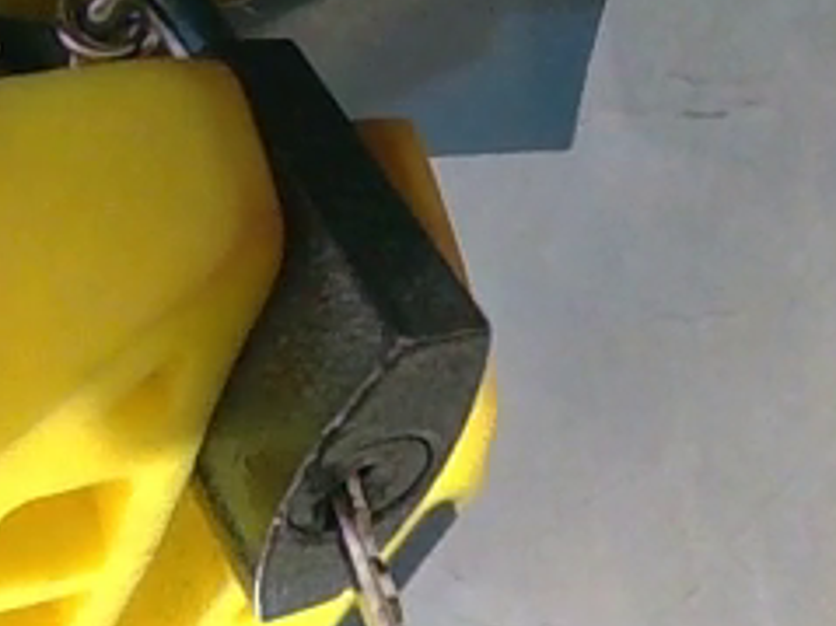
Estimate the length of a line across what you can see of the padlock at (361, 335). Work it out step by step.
Actual span ≈ 1.7 cm
Edge pixels: (251, 329), (488, 343)
Apparent span = √((488 - 251)² + (343 - 329)²) = 237 px
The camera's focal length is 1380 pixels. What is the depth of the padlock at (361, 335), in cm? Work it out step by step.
Depth = focal length · actual span / apparent span = 1380 · 1.7 / 237 = 9.9 cm
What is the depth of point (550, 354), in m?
0.213
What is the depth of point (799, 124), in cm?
16.5
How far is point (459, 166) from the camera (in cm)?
23.3
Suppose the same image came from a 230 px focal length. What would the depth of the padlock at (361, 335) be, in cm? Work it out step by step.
Depth = focal length · actual span / apparent span = 230 · 1.7 / 237 = 1.6 cm
